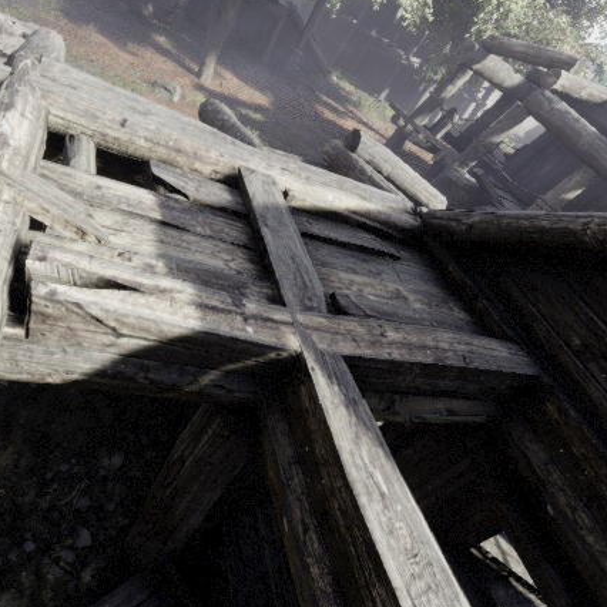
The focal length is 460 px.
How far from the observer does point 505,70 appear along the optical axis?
491 inches

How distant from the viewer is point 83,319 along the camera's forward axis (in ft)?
7.56

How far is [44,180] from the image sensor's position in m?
2.84

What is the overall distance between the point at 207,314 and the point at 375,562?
1501 mm

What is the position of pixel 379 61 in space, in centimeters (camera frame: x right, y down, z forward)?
(492, -1596, 3018)

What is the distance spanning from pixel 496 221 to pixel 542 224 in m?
0.49

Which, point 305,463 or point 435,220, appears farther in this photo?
point 435,220

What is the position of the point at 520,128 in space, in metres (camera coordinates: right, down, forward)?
(20.70, -16.86, 45.29)

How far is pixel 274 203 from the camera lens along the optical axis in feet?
13.4

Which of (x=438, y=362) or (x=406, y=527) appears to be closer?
(x=406, y=527)

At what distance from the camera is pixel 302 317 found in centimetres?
314

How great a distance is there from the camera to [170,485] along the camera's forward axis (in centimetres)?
404

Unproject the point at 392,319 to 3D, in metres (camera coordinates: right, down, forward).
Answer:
(0.72, 0.13, 3.84)

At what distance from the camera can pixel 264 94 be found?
722 inches

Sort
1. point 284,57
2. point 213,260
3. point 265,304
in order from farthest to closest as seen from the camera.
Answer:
point 284,57
point 213,260
point 265,304

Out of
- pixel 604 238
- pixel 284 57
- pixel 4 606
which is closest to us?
pixel 604 238

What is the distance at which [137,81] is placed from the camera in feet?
43.6

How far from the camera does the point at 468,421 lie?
4.30 meters

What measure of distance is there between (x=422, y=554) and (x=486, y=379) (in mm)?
2075

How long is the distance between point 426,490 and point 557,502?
1618 mm

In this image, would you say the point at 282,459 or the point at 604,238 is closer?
the point at 282,459

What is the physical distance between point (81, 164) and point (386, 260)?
303 centimetres

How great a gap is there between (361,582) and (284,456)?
2.76ft
